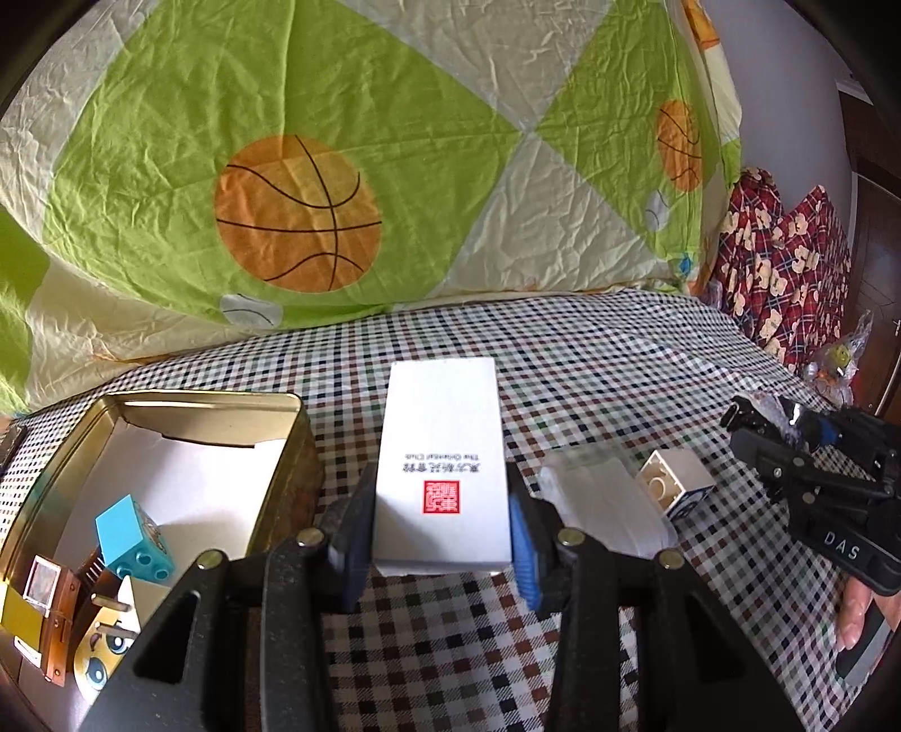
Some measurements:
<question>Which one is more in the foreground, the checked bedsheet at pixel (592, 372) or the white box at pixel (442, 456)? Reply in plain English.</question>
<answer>Comparing how far the checked bedsheet at pixel (592, 372) and the white box at pixel (442, 456) are from the camera, the nearer is the white box.</answer>
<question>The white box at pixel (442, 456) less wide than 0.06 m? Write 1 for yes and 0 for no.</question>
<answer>1</answer>
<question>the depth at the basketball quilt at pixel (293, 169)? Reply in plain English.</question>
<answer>The camera sees the basketball quilt at pixel (293, 169) at a depth of 0.238 m.</answer>
